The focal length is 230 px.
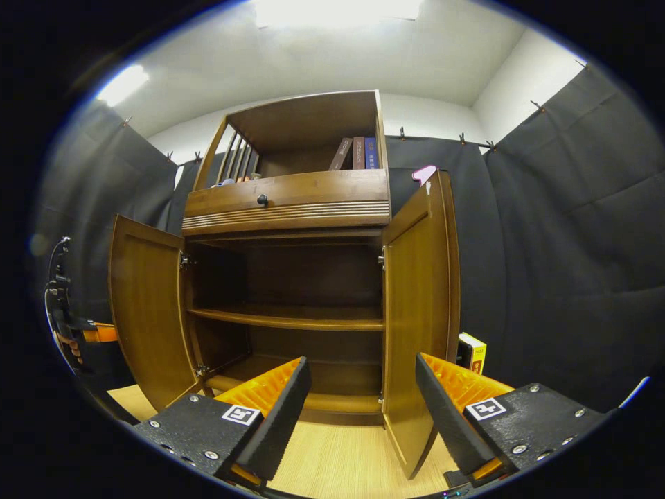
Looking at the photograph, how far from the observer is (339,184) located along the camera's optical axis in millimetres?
507

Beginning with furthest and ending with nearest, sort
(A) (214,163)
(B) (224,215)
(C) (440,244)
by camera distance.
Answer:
(A) (214,163), (B) (224,215), (C) (440,244)

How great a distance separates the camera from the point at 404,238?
31.4 cm

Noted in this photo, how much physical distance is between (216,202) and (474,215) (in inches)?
45.98

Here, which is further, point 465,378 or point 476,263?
point 476,263

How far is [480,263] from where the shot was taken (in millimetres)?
941

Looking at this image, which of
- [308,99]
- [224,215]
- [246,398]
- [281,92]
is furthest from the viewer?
[281,92]

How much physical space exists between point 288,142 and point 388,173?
67.1 centimetres

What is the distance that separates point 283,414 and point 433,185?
0.775 feet

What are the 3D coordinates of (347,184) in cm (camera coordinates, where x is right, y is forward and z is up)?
(3.3, 50.3, 17.4)

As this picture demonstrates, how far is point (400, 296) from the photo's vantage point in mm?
348

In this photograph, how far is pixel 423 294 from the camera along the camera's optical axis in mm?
227

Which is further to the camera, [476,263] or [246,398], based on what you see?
[476,263]

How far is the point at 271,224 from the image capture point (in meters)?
0.509

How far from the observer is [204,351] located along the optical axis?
59.4 centimetres

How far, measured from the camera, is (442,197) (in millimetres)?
176

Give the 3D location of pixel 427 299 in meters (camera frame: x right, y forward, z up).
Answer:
(0.100, 0.215, -0.061)

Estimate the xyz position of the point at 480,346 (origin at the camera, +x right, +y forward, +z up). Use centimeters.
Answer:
(38.2, 43.6, -29.4)

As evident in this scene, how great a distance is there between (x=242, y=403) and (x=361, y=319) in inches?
19.27

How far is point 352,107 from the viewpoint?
0.687 m

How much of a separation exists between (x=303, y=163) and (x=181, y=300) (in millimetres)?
836

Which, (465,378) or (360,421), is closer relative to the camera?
(465,378)

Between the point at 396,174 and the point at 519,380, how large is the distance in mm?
1421
